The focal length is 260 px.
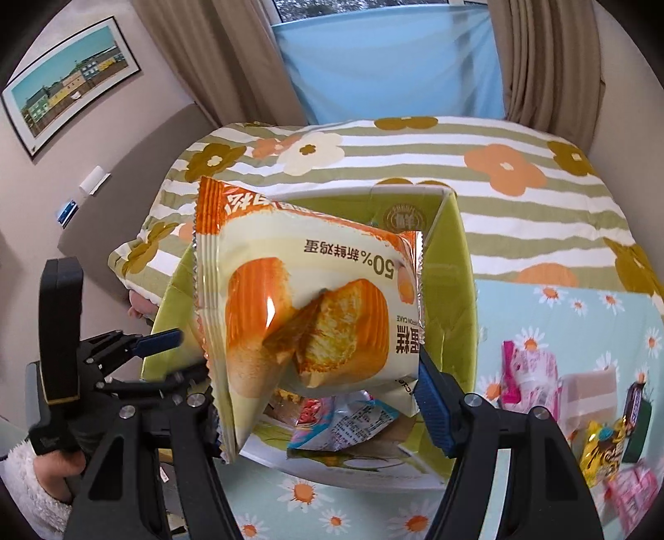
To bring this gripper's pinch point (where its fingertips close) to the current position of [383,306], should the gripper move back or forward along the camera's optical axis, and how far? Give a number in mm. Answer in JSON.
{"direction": "back", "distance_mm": 42}

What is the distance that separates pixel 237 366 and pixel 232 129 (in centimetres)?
141.2

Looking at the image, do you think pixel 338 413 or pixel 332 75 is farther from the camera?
pixel 332 75

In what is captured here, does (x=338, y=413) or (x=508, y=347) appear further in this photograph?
(x=508, y=347)

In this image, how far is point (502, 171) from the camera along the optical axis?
603 mm

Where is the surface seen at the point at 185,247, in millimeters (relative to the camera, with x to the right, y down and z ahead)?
(-457, -114, 693)

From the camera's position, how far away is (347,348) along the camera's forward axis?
0.080 m

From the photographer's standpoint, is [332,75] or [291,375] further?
[332,75]

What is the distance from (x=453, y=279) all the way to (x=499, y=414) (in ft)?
0.465

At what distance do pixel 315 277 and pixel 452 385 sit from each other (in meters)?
0.066

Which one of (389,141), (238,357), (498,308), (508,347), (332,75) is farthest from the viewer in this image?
(332,75)

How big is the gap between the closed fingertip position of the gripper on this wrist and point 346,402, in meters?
0.077

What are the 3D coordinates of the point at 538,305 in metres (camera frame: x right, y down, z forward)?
(0.262, 0.028, 0.244)

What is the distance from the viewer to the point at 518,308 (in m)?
0.253

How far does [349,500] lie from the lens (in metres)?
0.193

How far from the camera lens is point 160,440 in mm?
58

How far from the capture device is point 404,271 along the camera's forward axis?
99 mm

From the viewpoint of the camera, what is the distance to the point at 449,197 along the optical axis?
0.205m

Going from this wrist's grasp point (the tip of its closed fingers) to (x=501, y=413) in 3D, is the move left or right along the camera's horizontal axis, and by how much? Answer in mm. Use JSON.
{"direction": "right", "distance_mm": 59}

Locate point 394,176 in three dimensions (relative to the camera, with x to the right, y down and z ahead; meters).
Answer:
(0.189, -0.324, 0.705)

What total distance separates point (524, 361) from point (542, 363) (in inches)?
0.79

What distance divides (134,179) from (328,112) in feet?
3.420

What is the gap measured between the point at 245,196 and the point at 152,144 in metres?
1.330

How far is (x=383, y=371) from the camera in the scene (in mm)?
87

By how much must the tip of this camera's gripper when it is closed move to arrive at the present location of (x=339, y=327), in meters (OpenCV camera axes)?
(0.001, -0.023, -0.049)

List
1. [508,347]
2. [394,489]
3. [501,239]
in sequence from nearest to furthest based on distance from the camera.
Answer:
[394,489]
[508,347]
[501,239]

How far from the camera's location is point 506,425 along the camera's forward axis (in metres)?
0.061
